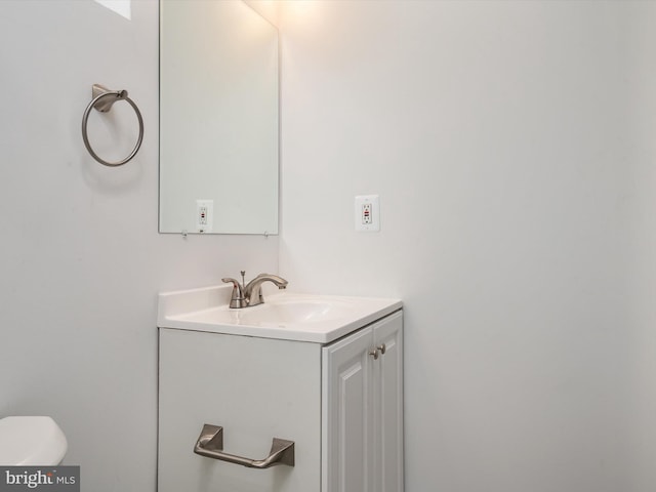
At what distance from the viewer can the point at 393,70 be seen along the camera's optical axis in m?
1.53

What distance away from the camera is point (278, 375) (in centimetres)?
99

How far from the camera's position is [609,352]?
1.25m

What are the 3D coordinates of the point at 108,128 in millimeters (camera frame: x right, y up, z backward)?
(-538, 287, -1045)

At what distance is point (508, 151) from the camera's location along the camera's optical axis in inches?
53.7

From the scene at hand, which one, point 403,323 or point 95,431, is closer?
point 95,431

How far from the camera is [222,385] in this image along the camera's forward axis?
1.05 metres

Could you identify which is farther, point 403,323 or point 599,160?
point 403,323

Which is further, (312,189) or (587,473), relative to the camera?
(312,189)

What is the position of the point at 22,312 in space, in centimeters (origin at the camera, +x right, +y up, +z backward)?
(-63, -14, -87)

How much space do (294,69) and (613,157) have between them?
115cm

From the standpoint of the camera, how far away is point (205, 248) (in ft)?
4.47

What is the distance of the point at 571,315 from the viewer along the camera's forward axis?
1.29m

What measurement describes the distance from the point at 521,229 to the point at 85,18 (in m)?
1.32

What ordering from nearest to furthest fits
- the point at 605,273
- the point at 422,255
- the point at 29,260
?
the point at 29,260, the point at 605,273, the point at 422,255

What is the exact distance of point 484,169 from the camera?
140cm

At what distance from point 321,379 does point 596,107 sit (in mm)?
1119

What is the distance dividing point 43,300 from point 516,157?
1.34 m

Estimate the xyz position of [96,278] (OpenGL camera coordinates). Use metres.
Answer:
(-0.55, -0.08, -1.02)

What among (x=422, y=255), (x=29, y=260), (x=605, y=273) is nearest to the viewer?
(x=29, y=260)

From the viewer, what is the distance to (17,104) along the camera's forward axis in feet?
2.85

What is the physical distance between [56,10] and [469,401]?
155 cm

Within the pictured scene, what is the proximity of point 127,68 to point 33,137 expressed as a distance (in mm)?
331
